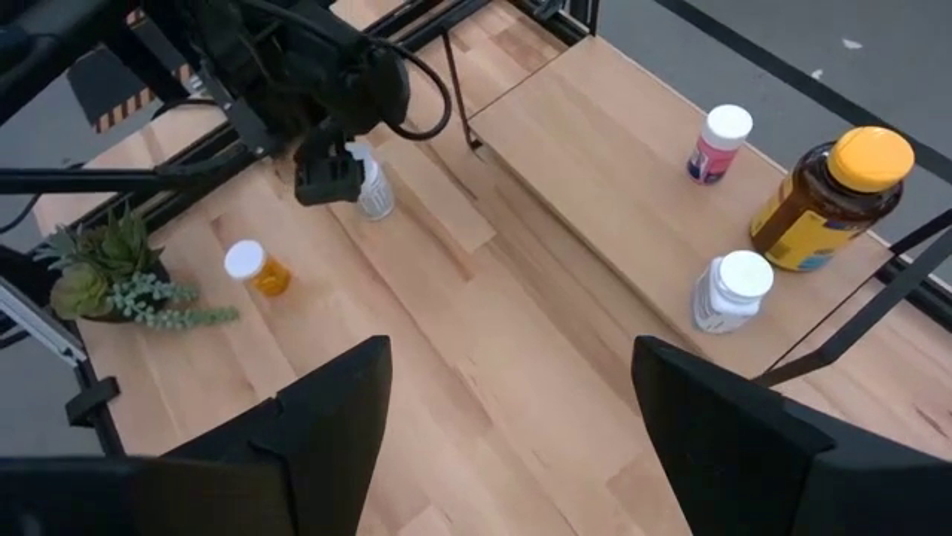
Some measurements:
- Relative to the gripper, how far over to the left or right is the white bottle at [735, 283]?
- My estimate is 7.5 inches to the right.
- By how much should the gripper move forward to bring its tips level with the white bottle at [735, 283]?
- Approx. 9.7 inches.
